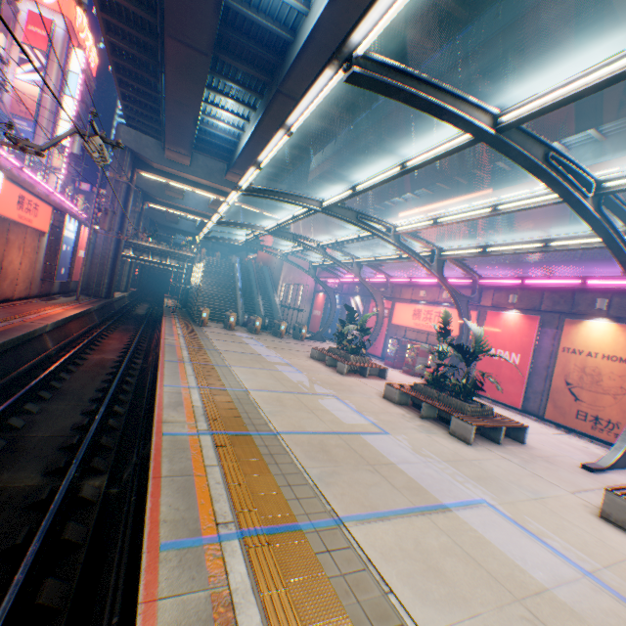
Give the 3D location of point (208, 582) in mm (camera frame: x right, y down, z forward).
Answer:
(-1065, 2756, 3201)

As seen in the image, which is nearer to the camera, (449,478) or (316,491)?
(316,491)

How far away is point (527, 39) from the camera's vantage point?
12758mm

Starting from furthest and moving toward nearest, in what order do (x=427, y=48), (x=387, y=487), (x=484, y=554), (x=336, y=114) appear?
(x=336, y=114) > (x=427, y=48) > (x=387, y=487) > (x=484, y=554)

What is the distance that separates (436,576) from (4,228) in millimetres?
20119

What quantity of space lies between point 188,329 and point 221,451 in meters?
15.8

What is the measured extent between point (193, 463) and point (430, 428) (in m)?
7.14

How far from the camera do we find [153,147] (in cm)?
2856

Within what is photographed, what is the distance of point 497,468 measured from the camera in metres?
7.57

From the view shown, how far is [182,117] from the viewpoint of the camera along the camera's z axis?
842 inches

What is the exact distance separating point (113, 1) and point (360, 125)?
1597 cm

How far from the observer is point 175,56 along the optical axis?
1562 centimetres

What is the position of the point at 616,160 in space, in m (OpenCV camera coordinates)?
(16.31, -8.17, 16.81)

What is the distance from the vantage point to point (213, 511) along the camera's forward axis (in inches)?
167

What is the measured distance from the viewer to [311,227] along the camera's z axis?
35.4 meters

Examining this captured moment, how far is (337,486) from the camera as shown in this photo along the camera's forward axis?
537 centimetres

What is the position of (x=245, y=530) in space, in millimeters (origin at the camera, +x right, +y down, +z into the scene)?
(-851, 2764, 3975)

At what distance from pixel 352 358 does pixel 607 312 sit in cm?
1044

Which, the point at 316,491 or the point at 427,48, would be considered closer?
the point at 316,491

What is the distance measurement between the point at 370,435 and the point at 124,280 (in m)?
43.0

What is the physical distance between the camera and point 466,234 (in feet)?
145

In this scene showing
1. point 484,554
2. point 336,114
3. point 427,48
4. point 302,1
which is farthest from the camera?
point 336,114

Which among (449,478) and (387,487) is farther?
(449,478)
